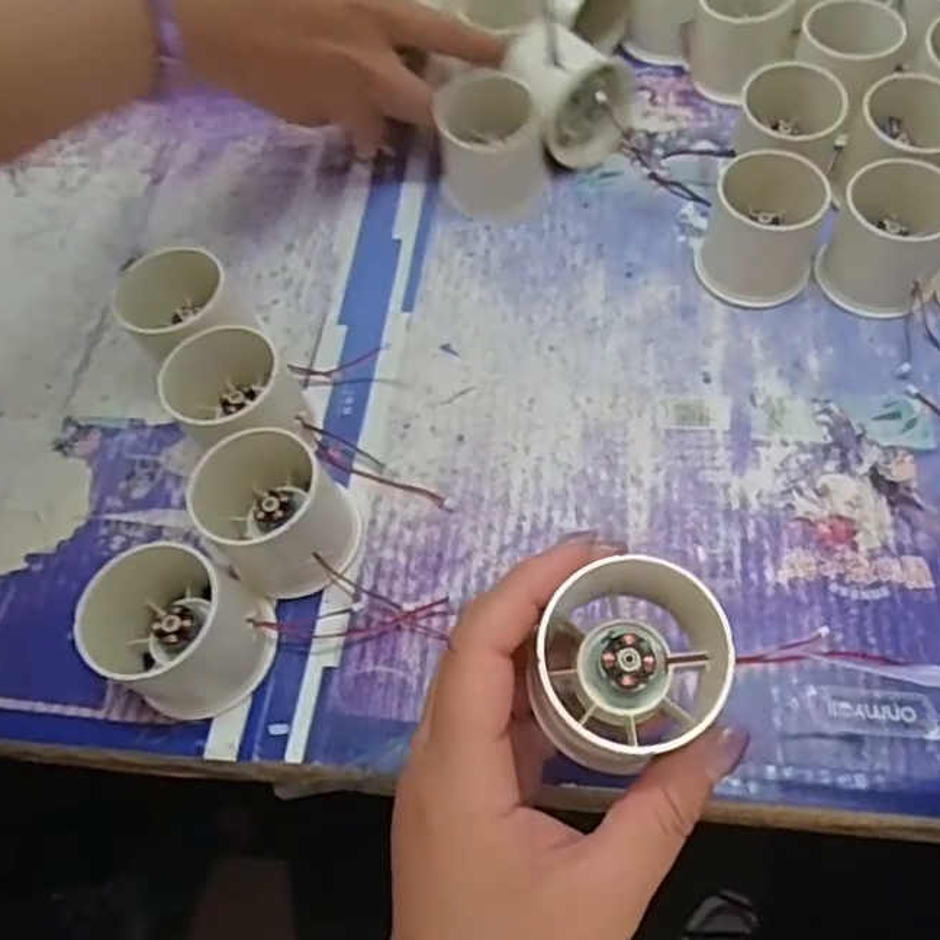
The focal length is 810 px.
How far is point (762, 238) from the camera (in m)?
0.376
